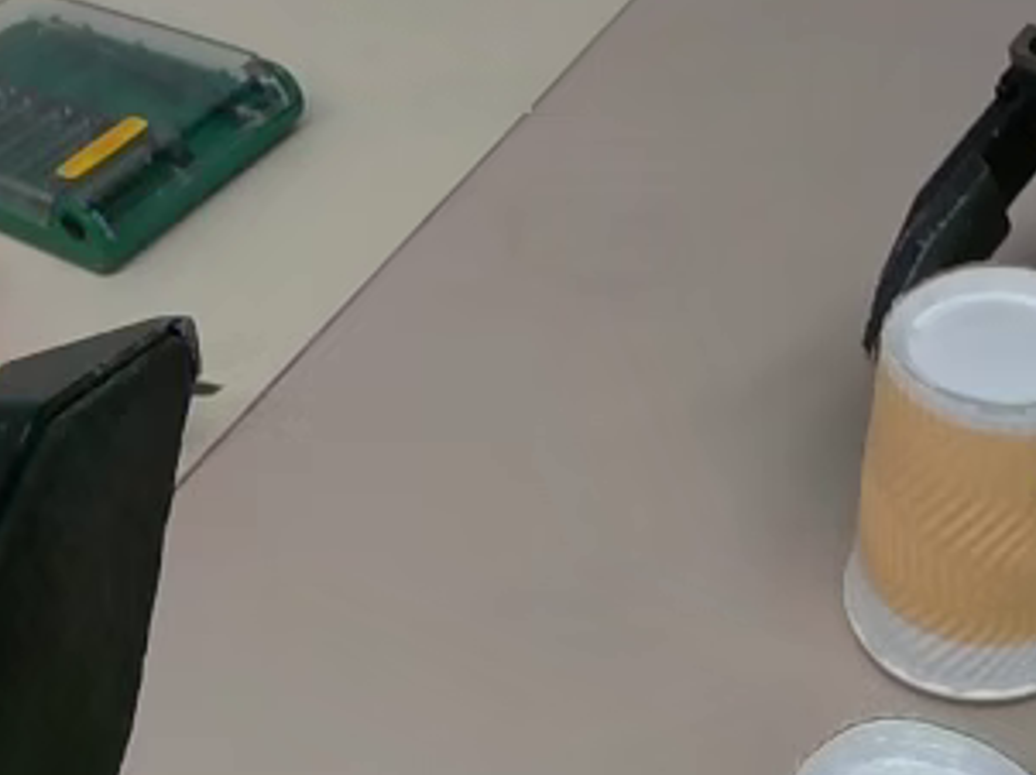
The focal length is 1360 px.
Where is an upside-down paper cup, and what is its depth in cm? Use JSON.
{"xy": [996, 478], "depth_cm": 28.3}
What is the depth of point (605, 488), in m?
0.37
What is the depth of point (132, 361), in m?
0.09
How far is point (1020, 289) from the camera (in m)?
0.29
